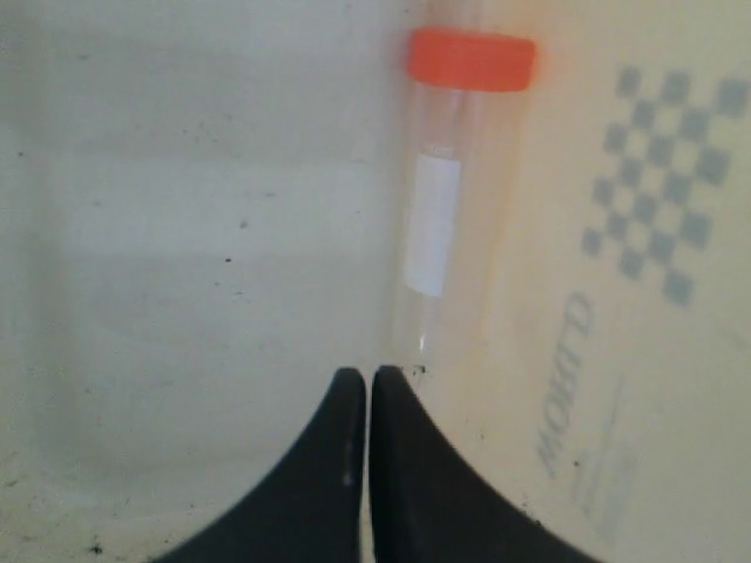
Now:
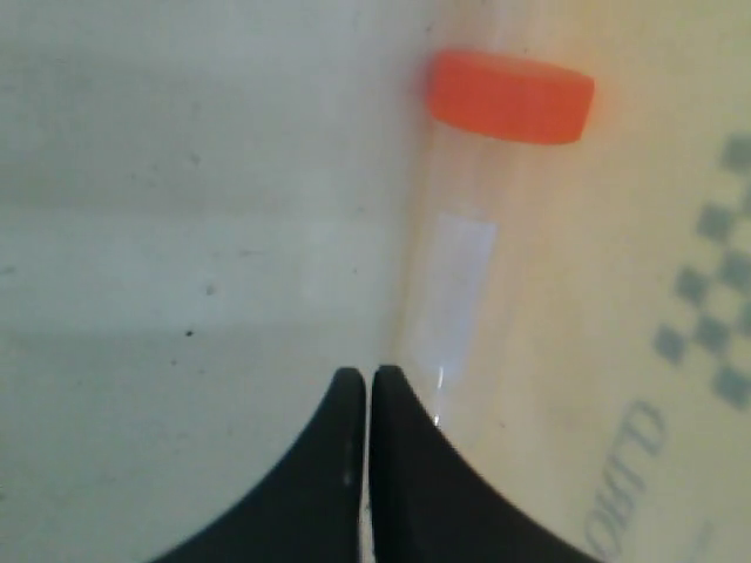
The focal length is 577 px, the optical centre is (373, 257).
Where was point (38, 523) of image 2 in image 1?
[114, 413]
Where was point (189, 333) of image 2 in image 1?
[228, 260]
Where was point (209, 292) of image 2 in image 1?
[241, 226]
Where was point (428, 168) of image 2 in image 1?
[412, 124]
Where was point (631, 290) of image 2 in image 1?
[567, 205]
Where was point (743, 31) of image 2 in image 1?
out of view
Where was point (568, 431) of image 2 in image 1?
[531, 333]
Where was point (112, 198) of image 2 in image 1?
[168, 149]
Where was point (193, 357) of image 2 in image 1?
[230, 279]
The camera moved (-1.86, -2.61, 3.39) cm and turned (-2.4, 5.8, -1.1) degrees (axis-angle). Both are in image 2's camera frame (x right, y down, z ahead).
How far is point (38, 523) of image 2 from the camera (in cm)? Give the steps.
In image 1: (114, 413)
Lens distortion: small
With the camera's turn undone = (114, 413) rotated by (2.4, -5.8, 1.1) degrees = (41, 389)
Parallax in y = 389 - 523 = -134 px
Pixels from centre = 389 - 257 = 132 px
Depth = (focal length * move down - pixels from centre * move ahead) / parallax = (577 * (-2.61) - 132 * 3.39) / (-134) = (-1505.97 - 447.48) / (-134) = -1953.45 / (-134) = 14.6 cm
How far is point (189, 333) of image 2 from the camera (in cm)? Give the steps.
In image 1: (228, 260)
Lens distortion: small
With the camera's turn undone = (228, 260) rotated by (2.4, -5.8, 1.1) degrees = (164, 232)
Parallax in y = 232 - 333 = -101 px
Pixels from centre = 232 - 257 = -25 px
Depth = (focal length * move down - pixels from centre * move ahead) / parallax = (577 * (-2.61) - (-25) * 3.39) / (-101) = (-1505.97 - (-84.75)) / (-101) = -1421.22 / (-101) = 14.1 cm
